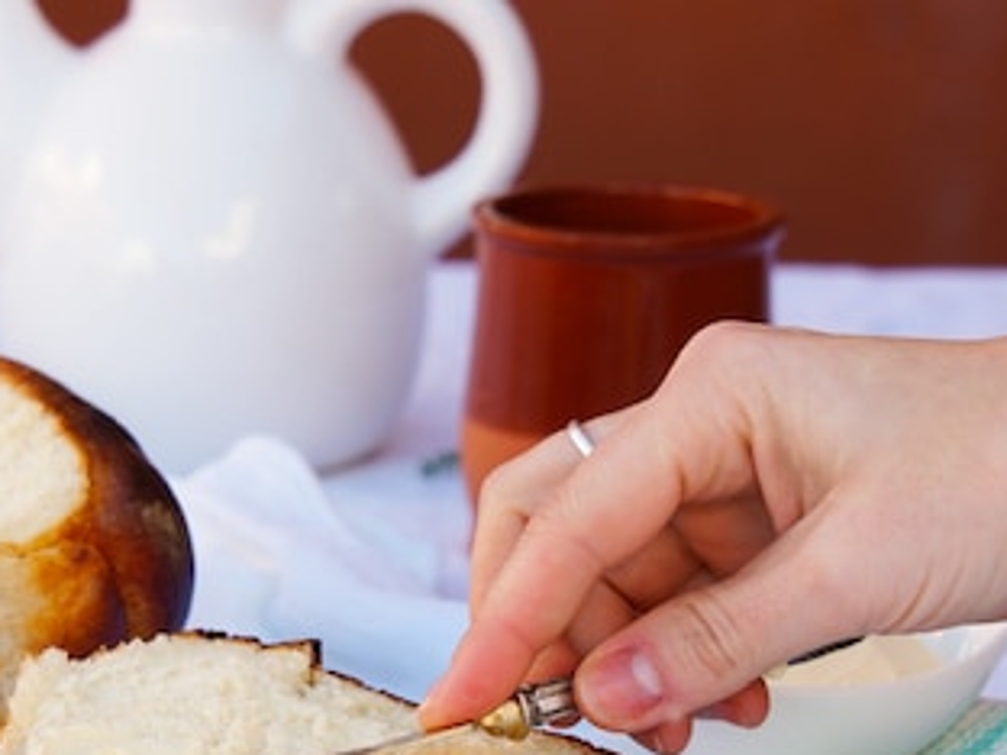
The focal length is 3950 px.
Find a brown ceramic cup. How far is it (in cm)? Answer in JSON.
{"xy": [598, 301], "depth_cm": 94.9}
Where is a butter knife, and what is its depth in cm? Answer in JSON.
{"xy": [495, 721], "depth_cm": 75.5}
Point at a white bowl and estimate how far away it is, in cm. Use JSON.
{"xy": [850, 721], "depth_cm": 80.7}
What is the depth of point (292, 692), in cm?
80.0
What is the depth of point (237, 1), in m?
1.02
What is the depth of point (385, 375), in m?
1.06
